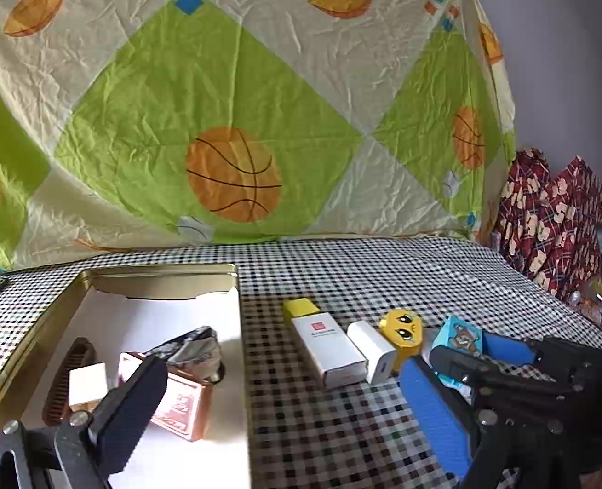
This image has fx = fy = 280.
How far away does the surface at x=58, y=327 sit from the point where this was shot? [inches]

7.6

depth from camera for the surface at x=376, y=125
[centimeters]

47.8

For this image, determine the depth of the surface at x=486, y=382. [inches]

4.3

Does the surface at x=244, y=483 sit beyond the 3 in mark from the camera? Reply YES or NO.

YES

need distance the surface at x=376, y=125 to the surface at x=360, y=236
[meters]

0.220

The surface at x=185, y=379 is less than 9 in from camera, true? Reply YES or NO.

YES

